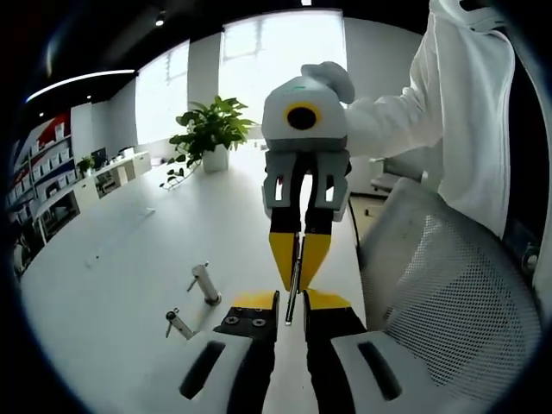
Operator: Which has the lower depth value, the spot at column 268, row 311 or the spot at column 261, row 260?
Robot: the spot at column 268, row 311
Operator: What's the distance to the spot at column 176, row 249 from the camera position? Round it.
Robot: about 32 cm
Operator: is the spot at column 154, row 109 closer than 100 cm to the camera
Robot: nope
